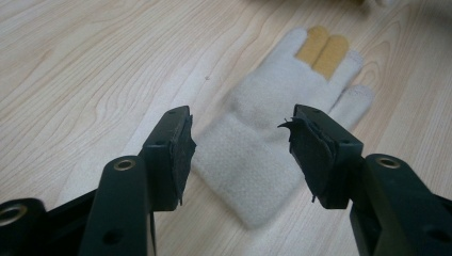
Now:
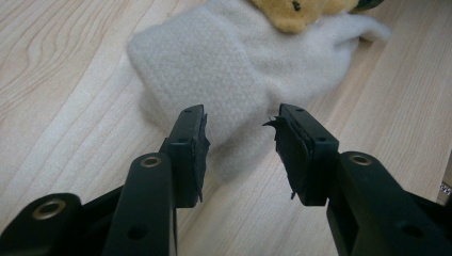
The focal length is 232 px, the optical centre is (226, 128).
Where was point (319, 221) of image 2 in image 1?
out of view
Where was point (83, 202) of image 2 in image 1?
hidden
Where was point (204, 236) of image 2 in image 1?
out of view
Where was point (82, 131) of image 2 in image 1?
hidden
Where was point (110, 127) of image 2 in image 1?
hidden
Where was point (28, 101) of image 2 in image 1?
[93, 150]
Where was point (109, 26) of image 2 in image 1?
[159, 87]
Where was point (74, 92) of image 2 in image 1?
[129, 142]
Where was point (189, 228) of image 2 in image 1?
out of view
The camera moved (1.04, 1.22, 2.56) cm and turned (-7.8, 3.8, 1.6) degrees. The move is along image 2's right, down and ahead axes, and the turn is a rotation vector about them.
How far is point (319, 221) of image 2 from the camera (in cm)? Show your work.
Match in image 1: out of view, so can't triangulate
Depth ~ 14.5 cm
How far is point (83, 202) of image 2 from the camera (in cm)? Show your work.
Match in image 1: hidden, so can't triangulate
Depth ~ 12.7 cm
